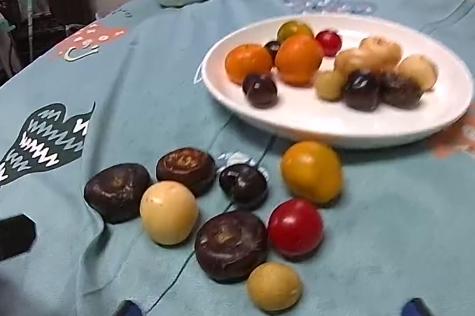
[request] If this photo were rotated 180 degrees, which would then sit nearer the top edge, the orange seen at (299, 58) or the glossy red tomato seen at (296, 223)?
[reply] The glossy red tomato
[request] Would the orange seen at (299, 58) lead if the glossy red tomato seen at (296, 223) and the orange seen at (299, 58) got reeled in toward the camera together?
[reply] No
